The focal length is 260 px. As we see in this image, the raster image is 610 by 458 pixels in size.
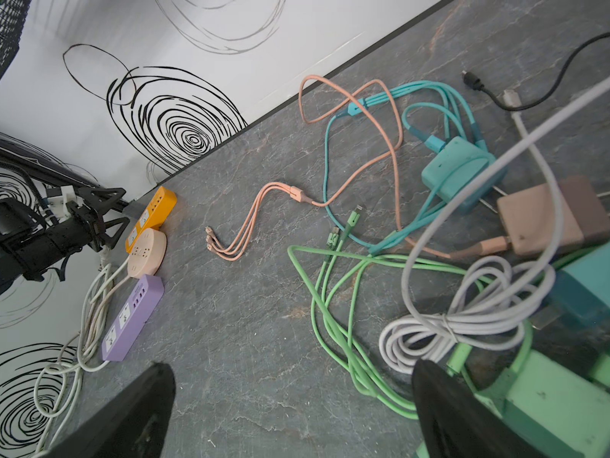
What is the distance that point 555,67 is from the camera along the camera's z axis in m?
0.224

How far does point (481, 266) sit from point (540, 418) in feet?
0.301

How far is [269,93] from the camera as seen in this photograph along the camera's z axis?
0.474 m

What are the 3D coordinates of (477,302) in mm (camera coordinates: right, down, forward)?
(122, 49, 189)

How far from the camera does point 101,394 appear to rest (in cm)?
47.0

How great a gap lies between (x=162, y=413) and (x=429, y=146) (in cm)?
25.2

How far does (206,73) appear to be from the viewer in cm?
44.7

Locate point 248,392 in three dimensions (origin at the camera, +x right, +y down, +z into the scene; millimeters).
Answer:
(-65, 172, 287)

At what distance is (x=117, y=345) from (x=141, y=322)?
55 mm

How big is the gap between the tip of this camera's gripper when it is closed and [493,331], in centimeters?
14.4

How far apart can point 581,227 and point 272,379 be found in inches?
10.95

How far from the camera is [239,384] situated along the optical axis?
11.69 inches

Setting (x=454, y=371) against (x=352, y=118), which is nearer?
(x=454, y=371)

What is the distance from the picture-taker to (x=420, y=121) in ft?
0.918

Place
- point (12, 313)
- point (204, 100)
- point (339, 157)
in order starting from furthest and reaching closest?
point (12, 313) > point (204, 100) > point (339, 157)

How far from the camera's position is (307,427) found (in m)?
0.239

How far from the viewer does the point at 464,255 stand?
0.671 ft

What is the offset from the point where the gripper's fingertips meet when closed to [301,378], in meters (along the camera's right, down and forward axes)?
(0.002, 0.090, 0.164)

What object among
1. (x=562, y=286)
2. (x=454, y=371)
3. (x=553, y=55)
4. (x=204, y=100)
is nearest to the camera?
(x=562, y=286)

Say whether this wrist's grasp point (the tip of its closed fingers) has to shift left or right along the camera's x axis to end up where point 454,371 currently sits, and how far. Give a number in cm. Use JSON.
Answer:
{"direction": "right", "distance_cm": 10.9}

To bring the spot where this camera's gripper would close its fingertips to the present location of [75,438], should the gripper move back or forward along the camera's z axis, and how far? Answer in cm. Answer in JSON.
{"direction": "back", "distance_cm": 3.6}

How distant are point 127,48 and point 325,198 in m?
0.422

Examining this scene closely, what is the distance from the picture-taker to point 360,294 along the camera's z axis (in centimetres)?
25.3

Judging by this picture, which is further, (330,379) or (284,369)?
(284,369)

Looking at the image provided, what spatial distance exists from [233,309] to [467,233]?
28.3 cm

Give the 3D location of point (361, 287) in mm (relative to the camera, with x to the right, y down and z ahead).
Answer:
(55, 54, 255)

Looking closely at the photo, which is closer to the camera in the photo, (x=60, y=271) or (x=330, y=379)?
(x=330, y=379)
